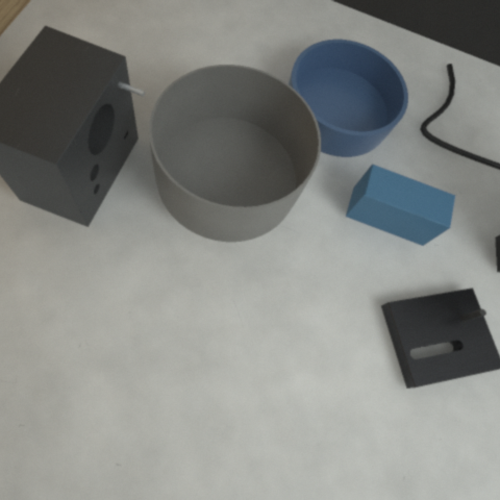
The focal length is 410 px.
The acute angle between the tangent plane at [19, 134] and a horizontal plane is 0 degrees.
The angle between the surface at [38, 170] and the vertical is 0 degrees.
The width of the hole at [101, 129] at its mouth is 1.7 inches.
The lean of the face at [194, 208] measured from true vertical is 1 degree.
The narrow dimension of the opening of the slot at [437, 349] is 0.4 inches.
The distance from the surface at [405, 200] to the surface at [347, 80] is 7.1 inches.
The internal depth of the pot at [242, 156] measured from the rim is 2.7 inches.
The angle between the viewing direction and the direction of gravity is 23 degrees.
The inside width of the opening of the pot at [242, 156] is 5.6 inches.
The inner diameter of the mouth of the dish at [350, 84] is 4.5 inches.
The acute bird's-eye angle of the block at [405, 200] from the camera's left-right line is 19 degrees.
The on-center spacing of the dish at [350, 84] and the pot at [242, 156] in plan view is 6.1 inches.
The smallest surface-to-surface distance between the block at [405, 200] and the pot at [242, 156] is 2.1 inches.
